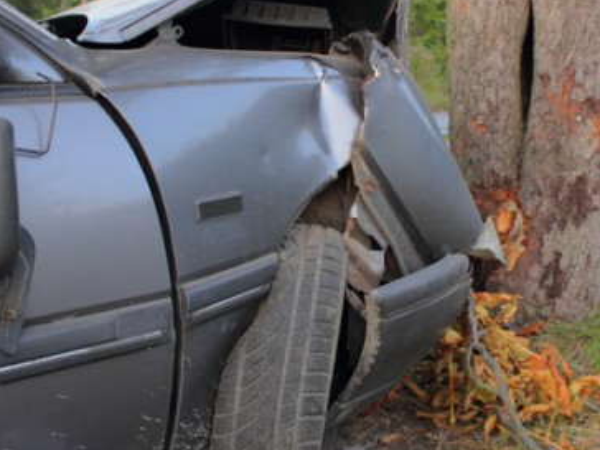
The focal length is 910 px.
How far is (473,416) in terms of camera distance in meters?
3.06

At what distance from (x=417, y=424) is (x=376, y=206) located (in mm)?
988

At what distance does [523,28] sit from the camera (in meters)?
3.71

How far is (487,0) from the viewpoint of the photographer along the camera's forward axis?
3.74 metres

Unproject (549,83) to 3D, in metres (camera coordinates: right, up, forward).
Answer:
(1.01, 0.57, 3.59)

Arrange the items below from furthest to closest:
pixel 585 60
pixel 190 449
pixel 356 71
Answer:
pixel 585 60, pixel 356 71, pixel 190 449

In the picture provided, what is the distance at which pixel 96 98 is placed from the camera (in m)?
2.11

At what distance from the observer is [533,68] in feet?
12.1

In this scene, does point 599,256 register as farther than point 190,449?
Yes

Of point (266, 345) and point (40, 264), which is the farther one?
point (266, 345)

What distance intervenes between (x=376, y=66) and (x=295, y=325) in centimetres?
81

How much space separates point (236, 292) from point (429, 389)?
1.26 metres

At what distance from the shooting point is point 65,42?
2.19 meters

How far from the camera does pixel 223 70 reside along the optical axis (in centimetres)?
237

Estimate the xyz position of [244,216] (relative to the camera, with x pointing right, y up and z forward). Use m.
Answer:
(-0.13, 0.02, 2.25)

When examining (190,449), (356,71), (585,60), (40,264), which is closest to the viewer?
(40,264)

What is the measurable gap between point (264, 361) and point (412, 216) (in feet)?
2.06

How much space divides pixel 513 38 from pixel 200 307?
2150 mm

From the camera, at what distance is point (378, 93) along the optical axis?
2.55 metres

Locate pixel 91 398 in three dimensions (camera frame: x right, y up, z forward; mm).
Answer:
(-442, -368, 2015)

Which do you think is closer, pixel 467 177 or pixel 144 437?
pixel 144 437

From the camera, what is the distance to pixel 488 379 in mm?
3002

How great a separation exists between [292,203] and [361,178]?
0.23m
